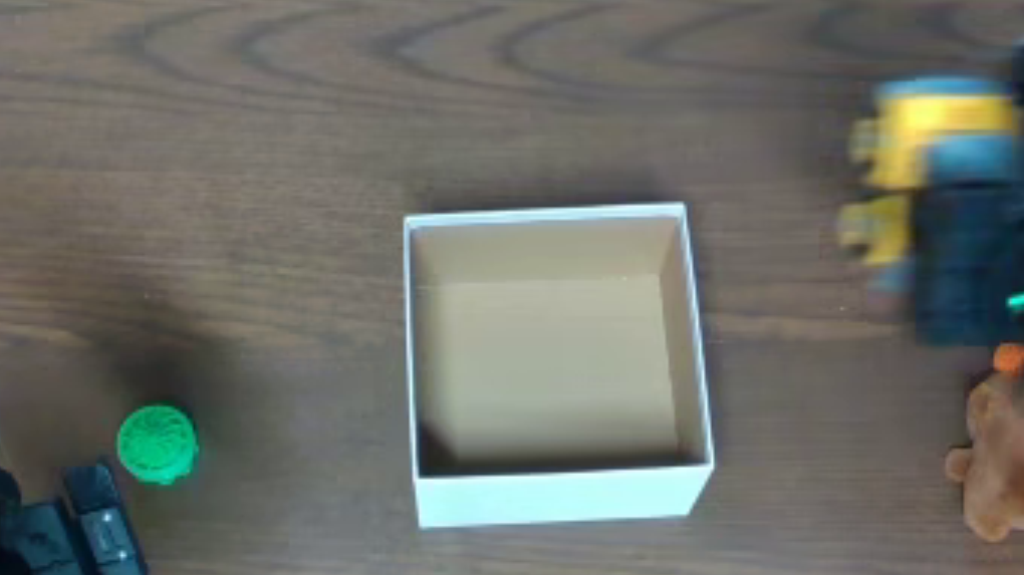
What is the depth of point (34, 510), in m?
0.600
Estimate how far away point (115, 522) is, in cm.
62.8
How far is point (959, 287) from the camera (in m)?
0.579
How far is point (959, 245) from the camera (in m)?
0.571
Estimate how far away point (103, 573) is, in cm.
63.9
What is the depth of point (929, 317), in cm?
58.4
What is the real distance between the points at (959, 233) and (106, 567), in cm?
40.2
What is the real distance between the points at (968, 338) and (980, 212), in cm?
5.5
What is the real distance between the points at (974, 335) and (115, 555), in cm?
39.3
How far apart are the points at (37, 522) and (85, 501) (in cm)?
3.1
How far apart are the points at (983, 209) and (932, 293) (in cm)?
3.9
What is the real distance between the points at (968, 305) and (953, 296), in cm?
0.8
